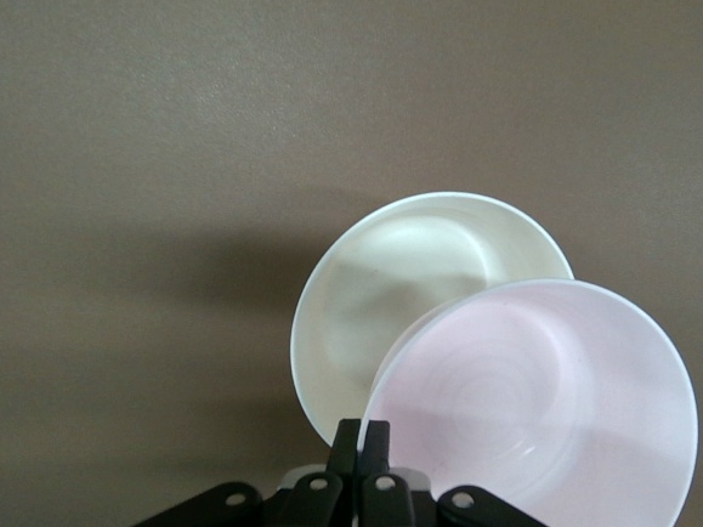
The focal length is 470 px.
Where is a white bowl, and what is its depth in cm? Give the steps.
Pixel: (425, 251)
Endpoints: (291, 369), (519, 211)
Size in pixels = √((519 - 291)² + (369 - 211)²) = 277 px
True size ≈ 11.9 cm
Depth = focal length × true size / size in pixels = 470 × 11.9 / 277 = 20.2 cm
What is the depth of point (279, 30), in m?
0.190
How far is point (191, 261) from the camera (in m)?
0.202
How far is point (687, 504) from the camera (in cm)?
29.7
